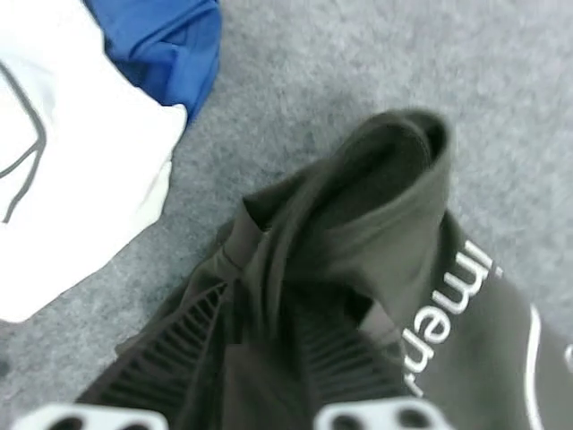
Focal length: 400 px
Pixel [158, 282] is how far from the camera in centimetres? Number only.
=> 18.6
From the camera, how far is pixel [520, 334] in centimetres? Number only.
=> 15.4
So which is further, pixel [253, 291] or pixel [166, 143]?
=> pixel [166, 143]
how far away is pixel [253, 291] from pixel [16, 322]
I need it in centimetres. Number only.
=> 13.0
What's the depth to pixel [133, 77] in centimetres? Number only.
=> 20.4
